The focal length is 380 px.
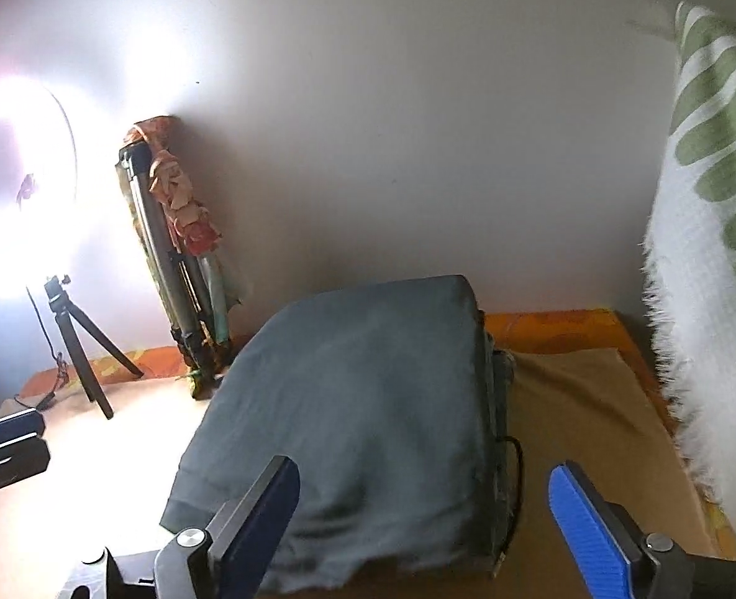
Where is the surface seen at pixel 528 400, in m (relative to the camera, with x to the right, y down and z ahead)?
(0.165, 0.102, 0.365)

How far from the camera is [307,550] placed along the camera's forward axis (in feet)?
0.73

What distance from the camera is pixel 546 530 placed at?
0.24m

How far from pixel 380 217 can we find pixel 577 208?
0.23 metres

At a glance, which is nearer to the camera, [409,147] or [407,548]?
[407,548]

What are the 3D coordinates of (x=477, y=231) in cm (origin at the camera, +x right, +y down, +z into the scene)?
(12.7, -8.2, 44.1)

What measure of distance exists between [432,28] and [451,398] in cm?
35.8

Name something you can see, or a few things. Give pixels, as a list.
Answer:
- ring light (13, 187)

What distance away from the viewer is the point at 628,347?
0.40 meters

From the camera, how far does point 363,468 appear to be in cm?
24.6

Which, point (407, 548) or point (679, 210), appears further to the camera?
point (679, 210)

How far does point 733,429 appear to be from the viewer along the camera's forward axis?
0.686 feet

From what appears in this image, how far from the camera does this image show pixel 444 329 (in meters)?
0.31

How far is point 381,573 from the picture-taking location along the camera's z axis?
0.20 metres

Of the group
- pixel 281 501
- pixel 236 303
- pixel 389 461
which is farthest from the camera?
pixel 236 303

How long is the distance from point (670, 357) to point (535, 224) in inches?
8.54

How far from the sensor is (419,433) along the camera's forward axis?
0.25 m

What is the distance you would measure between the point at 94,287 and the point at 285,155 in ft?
1.31
